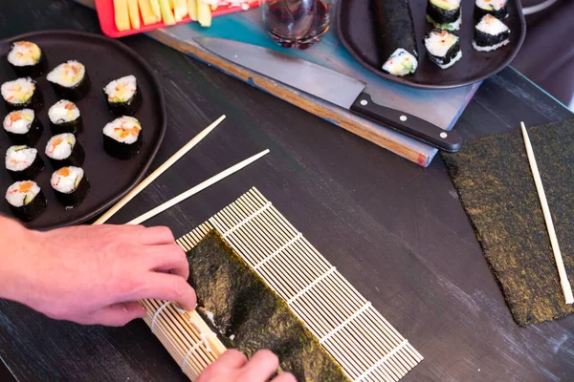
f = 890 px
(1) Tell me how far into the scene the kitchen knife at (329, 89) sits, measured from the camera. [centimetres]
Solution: The camera is 89.4 cm from the kitchen knife at (329, 89).
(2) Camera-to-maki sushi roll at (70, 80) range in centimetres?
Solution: The maki sushi roll at (70, 80) sits about 88.3 cm away.
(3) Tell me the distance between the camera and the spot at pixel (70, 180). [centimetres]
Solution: About 81.8 cm from the camera.
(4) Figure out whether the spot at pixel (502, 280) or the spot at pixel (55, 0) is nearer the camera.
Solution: The spot at pixel (502, 280) is closest.
